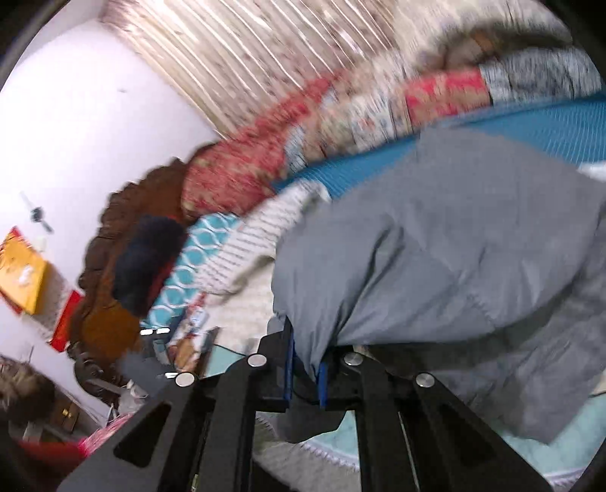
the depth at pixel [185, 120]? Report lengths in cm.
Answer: 125.2 cm
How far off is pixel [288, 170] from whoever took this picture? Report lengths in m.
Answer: 0.776 m
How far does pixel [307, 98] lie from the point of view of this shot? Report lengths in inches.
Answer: 39.6 in
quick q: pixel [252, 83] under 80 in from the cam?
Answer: yes
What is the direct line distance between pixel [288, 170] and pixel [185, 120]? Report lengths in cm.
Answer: 111.2 cm
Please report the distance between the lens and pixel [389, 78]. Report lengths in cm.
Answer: 48.9 cm
